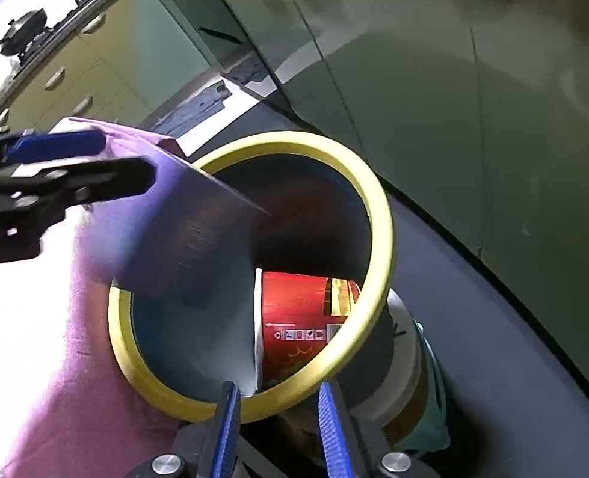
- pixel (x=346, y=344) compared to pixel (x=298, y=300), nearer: Pixel (x=346, y=344)
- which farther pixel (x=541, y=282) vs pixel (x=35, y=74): Pixel (x=35, y=74)
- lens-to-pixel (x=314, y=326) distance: 34.8 centimetres
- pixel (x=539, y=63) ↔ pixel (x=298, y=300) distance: 35.7 centimetres
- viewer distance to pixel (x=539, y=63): 28.7 centimetres
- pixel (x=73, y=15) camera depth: 139.7 centimetres
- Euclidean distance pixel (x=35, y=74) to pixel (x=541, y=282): 208.1 centimetres
